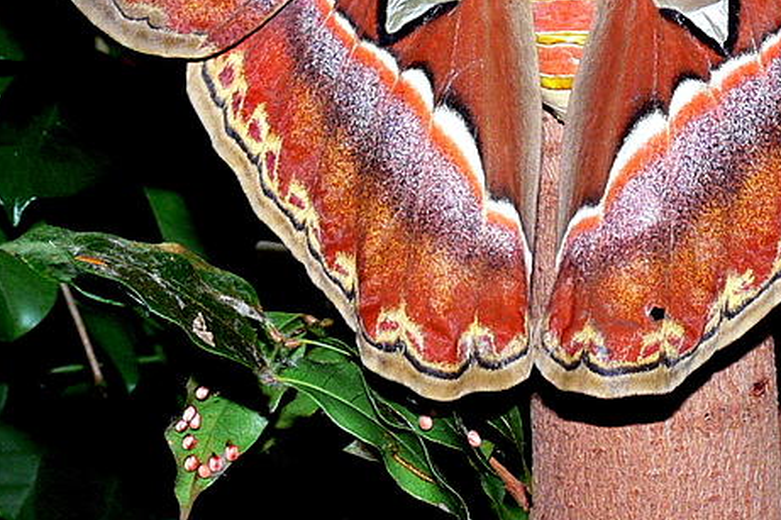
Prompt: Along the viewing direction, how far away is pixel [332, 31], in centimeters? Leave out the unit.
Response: 38.4

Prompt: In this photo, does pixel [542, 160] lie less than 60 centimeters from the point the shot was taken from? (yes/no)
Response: yes

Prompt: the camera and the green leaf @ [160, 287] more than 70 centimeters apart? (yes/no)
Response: no

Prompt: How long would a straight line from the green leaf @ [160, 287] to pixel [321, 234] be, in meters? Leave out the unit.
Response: 0.027

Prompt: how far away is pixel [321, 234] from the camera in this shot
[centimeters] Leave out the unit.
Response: 37.8

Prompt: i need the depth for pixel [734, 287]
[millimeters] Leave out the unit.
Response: 368

